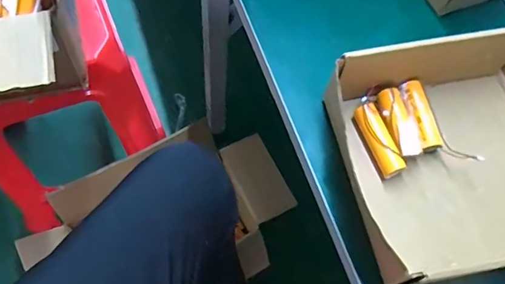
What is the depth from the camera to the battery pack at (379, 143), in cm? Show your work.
Edges: (358, 104), (396, 174)
Actual span across the line of sight: about 7.5 cm
Span in pixels = sqrt((396 - 358)^2 + (174 - 104)^2) = 80 px
Focal length: about 440 px
Depth = focal length * actual span / span in pixels = 440 * 7.5 / 80 = 41.2 cm
